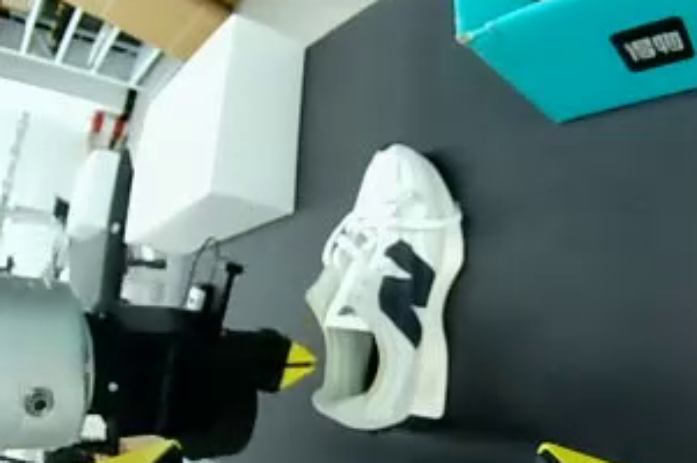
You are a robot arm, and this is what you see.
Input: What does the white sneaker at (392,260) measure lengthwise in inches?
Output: 10.9
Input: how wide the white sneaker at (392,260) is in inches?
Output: 5.0
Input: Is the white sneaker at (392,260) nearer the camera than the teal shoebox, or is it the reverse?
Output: teal shoebox
